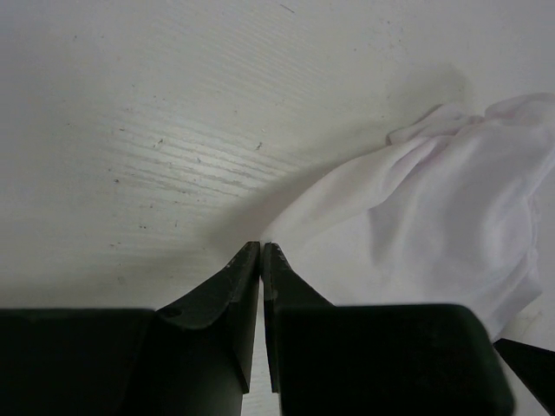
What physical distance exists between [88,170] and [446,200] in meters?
0.23

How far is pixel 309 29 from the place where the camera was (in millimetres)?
211

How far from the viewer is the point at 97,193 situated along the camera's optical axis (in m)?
0.15

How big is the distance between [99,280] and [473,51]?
0.36 m

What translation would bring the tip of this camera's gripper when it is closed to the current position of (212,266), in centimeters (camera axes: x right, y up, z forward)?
(-2.7, -1.2, 3.1)

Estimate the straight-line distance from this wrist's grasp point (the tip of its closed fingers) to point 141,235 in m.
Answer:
0.06

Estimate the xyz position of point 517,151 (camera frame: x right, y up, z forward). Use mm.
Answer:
(171, 43, 232)

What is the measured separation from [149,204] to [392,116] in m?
0.19

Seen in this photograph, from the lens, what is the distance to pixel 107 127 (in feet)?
0.50

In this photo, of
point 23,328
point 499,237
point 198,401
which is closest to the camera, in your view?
point 23,328

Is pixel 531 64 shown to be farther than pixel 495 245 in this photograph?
Yes

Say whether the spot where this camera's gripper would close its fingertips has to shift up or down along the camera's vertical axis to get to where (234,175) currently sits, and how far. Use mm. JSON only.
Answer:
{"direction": "up", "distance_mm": 37}

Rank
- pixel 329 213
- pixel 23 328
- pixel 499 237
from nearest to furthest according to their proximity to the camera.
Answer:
pixel 23 328 < pixel 329 213 < pixel 499 237

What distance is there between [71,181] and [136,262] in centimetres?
4.6

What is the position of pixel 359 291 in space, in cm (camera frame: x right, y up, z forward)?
(6.2, -5.5, 23.7)

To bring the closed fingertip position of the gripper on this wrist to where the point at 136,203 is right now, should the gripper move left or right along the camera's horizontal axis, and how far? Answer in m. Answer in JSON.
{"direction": "left", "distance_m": 0.059}

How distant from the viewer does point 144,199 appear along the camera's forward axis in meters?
0.16

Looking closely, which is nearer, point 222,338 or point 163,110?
point 222,338

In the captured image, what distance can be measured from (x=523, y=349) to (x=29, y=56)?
412 mm

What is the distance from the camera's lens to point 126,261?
0.16m

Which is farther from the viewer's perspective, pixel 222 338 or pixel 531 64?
pixel 531 64

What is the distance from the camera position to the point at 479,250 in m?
0.25

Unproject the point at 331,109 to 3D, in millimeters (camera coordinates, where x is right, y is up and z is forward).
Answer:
(40, 68, 223)

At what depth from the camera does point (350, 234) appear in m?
0.23

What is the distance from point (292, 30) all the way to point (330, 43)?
0.101 feet

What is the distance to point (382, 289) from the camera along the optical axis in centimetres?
24.7

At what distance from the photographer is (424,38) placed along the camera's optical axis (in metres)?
0.28
